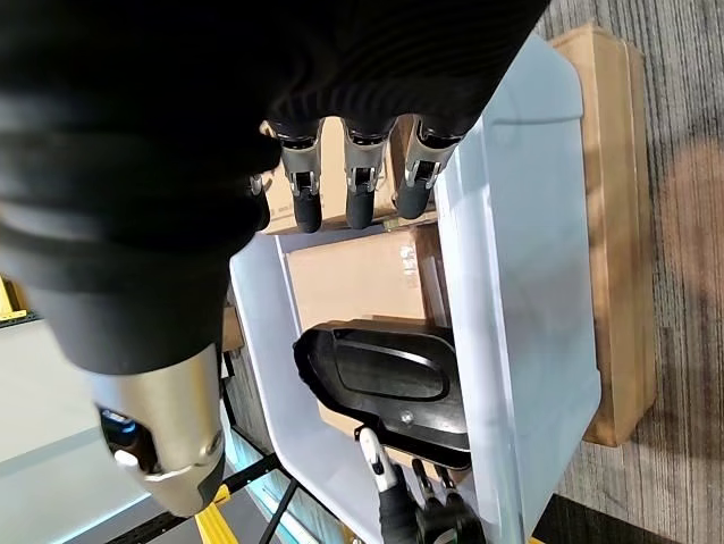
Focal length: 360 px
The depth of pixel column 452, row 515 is 26.4 cm.
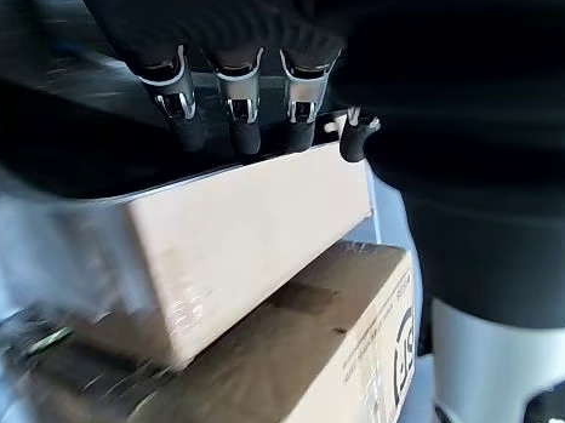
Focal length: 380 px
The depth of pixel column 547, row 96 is 4.6 cm.
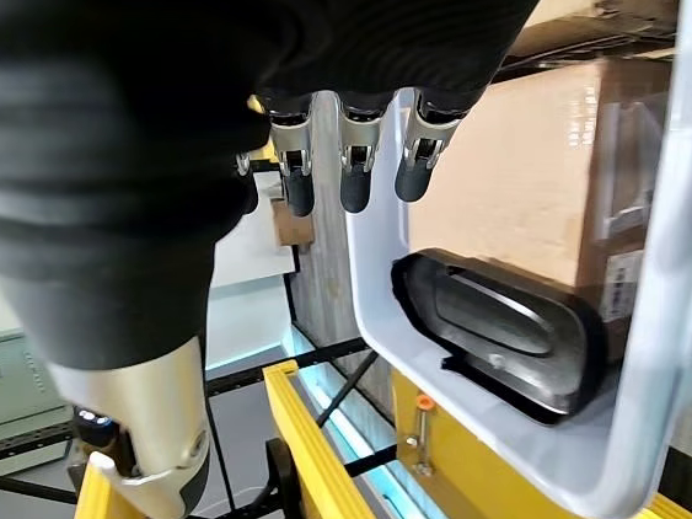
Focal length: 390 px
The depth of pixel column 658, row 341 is 22.5 cm.
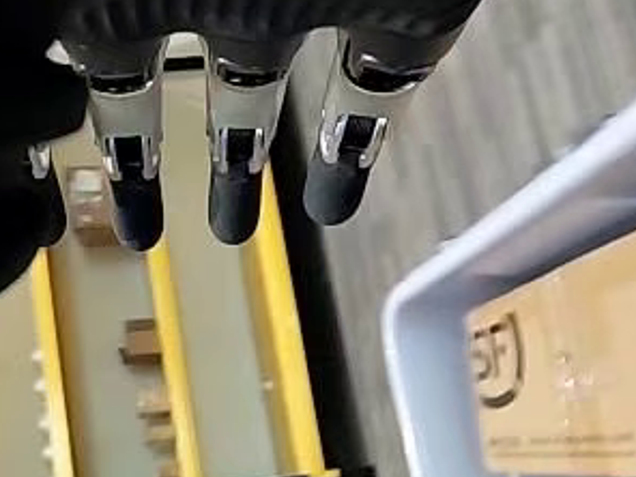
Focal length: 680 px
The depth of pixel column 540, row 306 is 41.3 cm.
